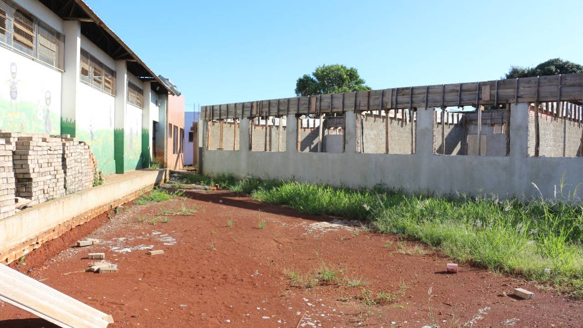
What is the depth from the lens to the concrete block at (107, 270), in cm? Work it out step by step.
Edges: (97, 270), (118, 269)
Real span parallel to the image plane ≈ 26.6 cm
Span in the image = √((118 − 97)² + (270 − 269)²) = 21 px
Focal length ≈ 430 px
Depth = focal length × real span ÷ span in the image = 430 × 26.6 ÷ 21 = 544.7 cm
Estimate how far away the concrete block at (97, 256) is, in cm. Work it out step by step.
Edges: (87, 256), (104, 256)
Real span parallel to the image plane ≈ 25.5 cm
Span in the image = 104 − 87 = 17 px
Depth = focal length × real span ÷ span in the image = 430 × 25.5 ÷ 17 = 645.0 cm
